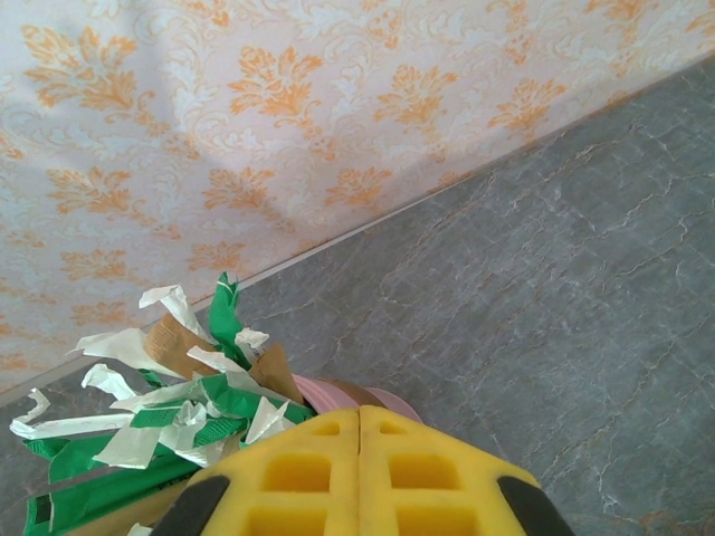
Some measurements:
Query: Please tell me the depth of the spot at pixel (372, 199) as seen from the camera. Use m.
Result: approximately 0.377 m
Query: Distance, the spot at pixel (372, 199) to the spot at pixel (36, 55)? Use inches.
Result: approximately 9.5 in
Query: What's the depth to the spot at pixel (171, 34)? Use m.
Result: approximately 0.209 m
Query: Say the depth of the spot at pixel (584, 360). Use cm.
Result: approximately 29.1 cm
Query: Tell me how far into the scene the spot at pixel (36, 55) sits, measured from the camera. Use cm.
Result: approximately 20.1 cm
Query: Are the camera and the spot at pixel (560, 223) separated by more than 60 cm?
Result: no
